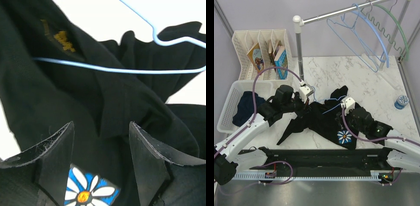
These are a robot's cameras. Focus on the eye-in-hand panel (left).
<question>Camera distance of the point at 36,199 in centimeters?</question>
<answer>About 6.9 cm.</answer>
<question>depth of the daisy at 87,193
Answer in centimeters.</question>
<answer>About 21.5 cm.</answer>
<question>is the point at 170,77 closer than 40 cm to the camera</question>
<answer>Yes.</answer>
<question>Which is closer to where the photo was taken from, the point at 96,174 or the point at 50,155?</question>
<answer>The point at 50,155.</answer>
